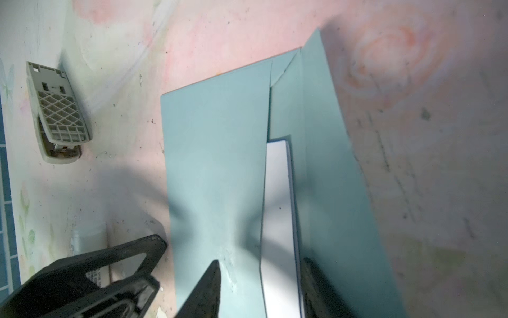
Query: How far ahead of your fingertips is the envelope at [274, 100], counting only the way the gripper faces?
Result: 4.1 centimeters.
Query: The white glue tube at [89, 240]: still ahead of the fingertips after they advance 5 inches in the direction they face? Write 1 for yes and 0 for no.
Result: 0
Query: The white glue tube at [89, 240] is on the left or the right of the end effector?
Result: Left.
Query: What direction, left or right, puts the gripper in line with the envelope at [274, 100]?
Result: Right.
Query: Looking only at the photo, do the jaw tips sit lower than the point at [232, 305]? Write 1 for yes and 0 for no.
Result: 0.
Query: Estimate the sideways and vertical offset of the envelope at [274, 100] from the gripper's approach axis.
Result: 1.0 centimeters to the right and 7.4 centimeters up.
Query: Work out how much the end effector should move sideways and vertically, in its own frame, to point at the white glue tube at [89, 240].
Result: 16.9 centimeters to the left and 5.5 centimeters down.
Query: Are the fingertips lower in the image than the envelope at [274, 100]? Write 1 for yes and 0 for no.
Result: 1.
